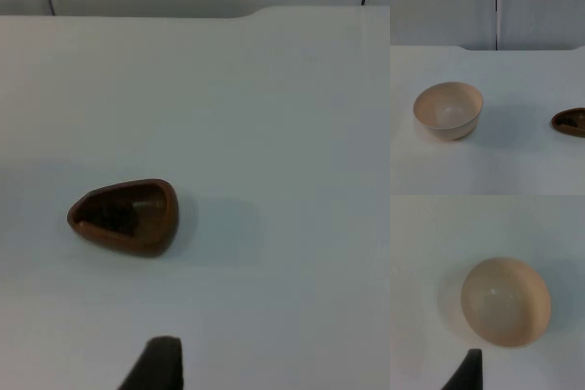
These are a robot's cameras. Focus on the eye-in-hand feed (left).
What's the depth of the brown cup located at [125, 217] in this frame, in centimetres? approximately 49.7 cm
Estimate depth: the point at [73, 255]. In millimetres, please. approximately 491 mm
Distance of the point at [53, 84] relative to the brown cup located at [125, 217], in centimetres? approximately 23.3 cm
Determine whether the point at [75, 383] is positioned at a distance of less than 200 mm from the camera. nope
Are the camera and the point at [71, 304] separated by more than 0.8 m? nope
